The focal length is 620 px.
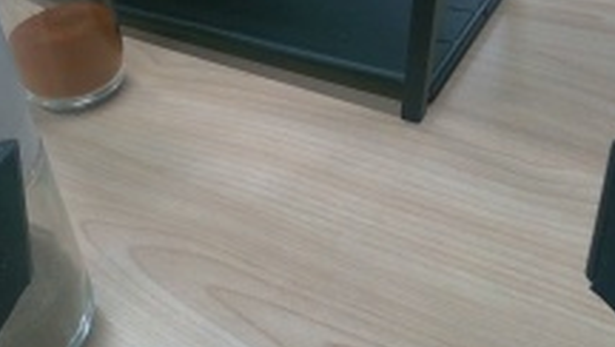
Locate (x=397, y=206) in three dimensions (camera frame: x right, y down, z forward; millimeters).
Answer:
(39, 14, 281)

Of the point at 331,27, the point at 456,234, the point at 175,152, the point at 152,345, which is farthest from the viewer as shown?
the point at 331,27

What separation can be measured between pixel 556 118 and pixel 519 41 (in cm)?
7.8

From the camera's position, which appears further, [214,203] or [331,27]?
[331,27]

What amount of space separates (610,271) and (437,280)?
0.511 ft

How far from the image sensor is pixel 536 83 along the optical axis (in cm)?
35.0

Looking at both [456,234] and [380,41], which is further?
[380,41]

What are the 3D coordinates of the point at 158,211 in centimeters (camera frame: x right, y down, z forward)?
(-6.9, 1.8, 28.4)

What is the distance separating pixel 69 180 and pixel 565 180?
235 millimetres

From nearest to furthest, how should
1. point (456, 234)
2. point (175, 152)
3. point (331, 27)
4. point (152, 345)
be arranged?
1. point (152, 345)
2. point (456, 234)
3. point (175, 152)
4. point (331, 27)

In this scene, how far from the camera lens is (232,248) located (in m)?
0.265

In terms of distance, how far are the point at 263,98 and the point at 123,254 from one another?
0.128 meters

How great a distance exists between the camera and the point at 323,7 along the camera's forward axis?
15.82 inches

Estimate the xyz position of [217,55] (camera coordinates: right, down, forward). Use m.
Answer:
(-0.058, -0.076, 0.392)

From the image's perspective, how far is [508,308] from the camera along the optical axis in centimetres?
23.8

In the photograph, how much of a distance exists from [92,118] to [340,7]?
173mm

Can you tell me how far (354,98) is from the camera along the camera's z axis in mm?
347

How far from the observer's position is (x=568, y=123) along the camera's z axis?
1.053ft

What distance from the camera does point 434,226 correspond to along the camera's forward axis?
10.68 inches

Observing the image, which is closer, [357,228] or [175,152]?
[357,228]

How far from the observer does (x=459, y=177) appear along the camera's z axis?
293 mm

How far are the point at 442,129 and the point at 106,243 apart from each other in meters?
0.173

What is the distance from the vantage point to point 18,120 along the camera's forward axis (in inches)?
6.22
